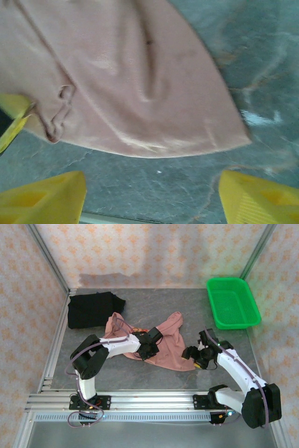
Q1. Work out how far the pink t-shirt @ (140, 84) is from the spot at pixel (275, 76).
A1. 3.5 in

Q2. Work out which of the pink t-shirt @ (140, 84) and the spot at pixel (201, 209) is closer to the camera.
A2. the pink t-shirt @ (140, 84)

Q3. What's the distance to the spot at pixel (275, 76) from the camera position?
A3. 4.4 in

Q4. Judging from the image, how far is the spot at pixel (146, 129) from the spot at pixel (287, 20)?
A4. 4.8 in

Q5. Can you tell me which is farther away, the spot at pixel (287, 20) or the spot at pixel (150, 17)?
A5. the spot at pixel (150, 17)

Q6. Tell me how far into the scene the spot at pixel (192, 142) sits, measured from the camera.
A6. 5.9 in

